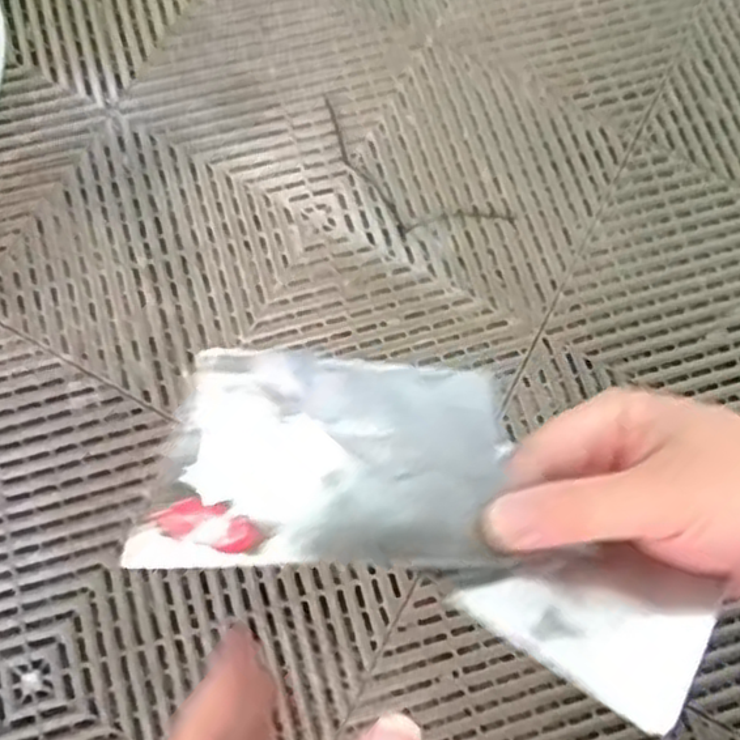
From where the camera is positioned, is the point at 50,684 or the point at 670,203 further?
the point at 670,203

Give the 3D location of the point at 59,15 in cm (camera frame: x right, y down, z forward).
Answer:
(-27.2, -31.1, 74.5)

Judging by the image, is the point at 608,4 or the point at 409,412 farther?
the point at 608,4

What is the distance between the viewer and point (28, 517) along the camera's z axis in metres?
0.635

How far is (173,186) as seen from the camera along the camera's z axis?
0.716 metres

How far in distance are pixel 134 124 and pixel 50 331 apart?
0.192 meters

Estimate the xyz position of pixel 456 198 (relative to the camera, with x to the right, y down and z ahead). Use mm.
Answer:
(73, -144, 726)

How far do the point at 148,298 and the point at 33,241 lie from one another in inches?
4.11

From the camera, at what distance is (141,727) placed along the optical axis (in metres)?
0.605

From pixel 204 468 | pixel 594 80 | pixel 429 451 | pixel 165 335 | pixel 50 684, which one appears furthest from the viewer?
pixel 594 80

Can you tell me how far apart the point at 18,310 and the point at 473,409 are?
467 millimetres

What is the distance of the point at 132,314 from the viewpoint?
0.680 meters

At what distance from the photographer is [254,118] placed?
2.425ft

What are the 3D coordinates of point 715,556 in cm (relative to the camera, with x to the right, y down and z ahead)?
(12.2, 6.6, 31.4)

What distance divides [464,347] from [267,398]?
1.345 ft

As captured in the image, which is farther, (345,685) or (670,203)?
(670,203)

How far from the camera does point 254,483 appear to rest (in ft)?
0.956

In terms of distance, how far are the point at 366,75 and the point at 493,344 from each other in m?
0.267

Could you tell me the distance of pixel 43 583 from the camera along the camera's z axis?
2.046 feet

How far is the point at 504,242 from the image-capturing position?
28.42 inches

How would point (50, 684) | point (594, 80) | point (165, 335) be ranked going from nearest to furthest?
point (50, 684), point (165, 335), point (594, 80)

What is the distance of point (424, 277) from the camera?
0.709 metres

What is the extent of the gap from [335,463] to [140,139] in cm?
50.6
